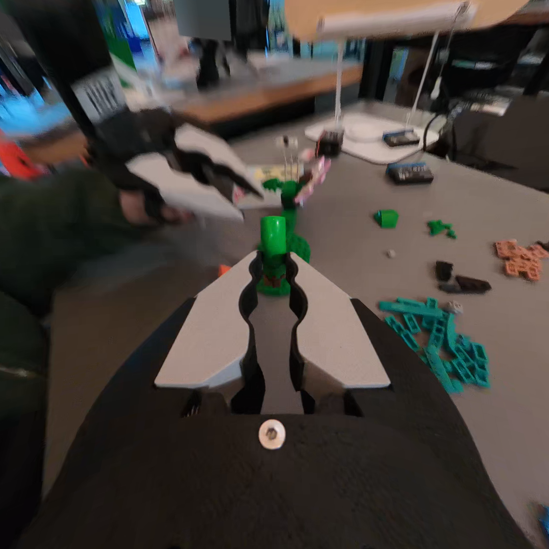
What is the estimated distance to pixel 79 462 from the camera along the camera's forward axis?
49 mm

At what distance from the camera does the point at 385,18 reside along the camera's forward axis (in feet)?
1.069

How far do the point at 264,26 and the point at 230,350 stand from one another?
1.955m

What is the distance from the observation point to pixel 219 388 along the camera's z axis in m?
0.067

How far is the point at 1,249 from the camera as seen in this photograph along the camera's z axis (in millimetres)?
209

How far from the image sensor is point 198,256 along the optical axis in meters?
0.281

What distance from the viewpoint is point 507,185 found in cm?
31.7

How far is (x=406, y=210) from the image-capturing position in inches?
11.93

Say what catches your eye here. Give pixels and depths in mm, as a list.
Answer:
- green build [300, 246]: 269 mm

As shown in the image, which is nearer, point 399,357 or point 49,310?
point 399,357

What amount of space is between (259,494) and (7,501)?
0.221m

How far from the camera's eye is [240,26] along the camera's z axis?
1254 mm

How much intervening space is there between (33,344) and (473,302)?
40.4cm

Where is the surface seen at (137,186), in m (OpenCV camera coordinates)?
(-0.103, -0.066, 0.172)

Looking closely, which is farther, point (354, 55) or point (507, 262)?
point (354, 55)

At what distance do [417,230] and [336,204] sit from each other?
107 mm

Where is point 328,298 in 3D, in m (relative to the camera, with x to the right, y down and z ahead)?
(0.022, 0.010, 0.095)
